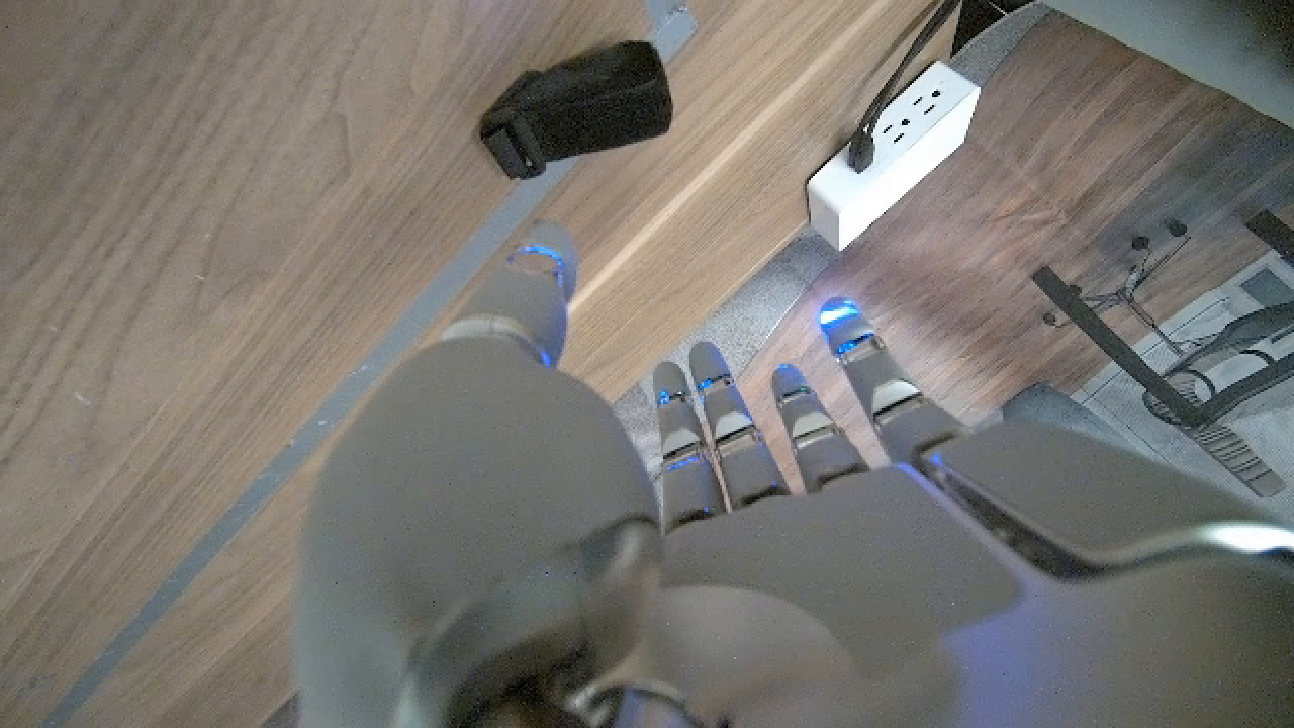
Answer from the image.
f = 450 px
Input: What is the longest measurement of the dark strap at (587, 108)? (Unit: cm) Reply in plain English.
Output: close to 8.8cm
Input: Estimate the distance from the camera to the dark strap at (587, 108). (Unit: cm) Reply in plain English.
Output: Somewhere near 20.1cm.
